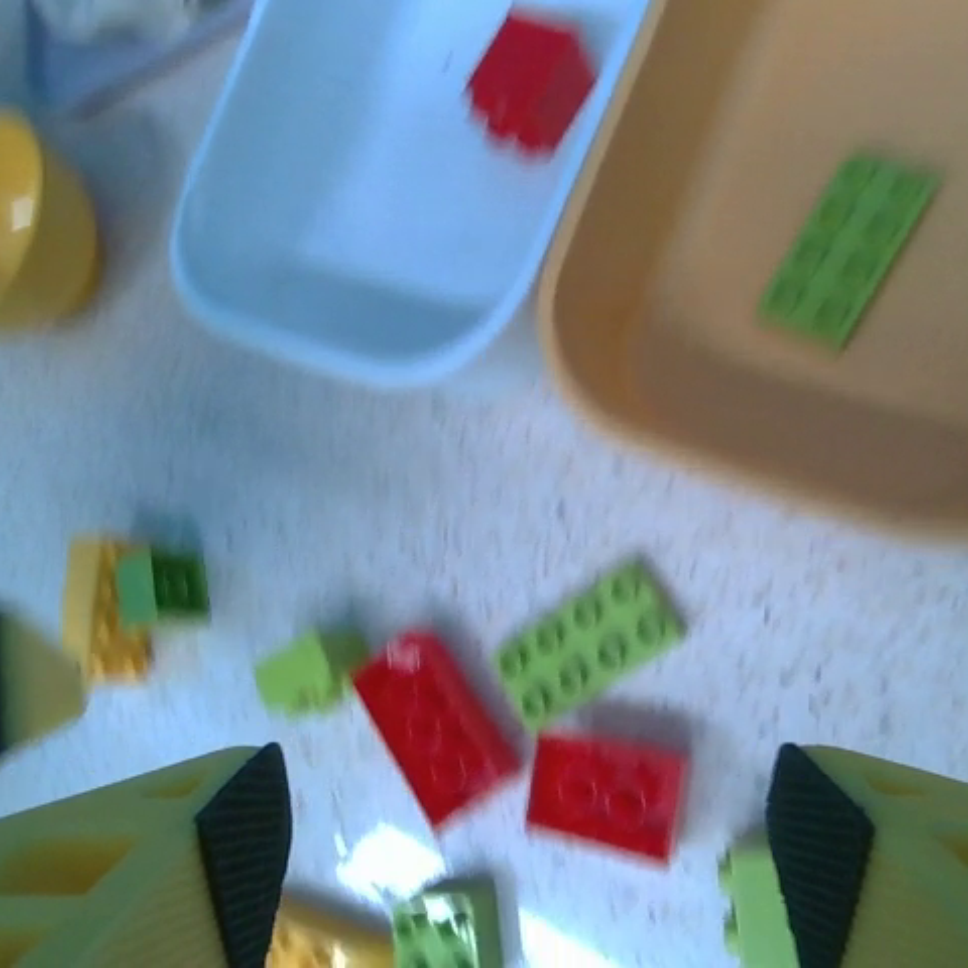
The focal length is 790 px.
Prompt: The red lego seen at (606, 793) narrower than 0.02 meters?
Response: no

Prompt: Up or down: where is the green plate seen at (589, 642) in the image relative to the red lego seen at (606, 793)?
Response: up

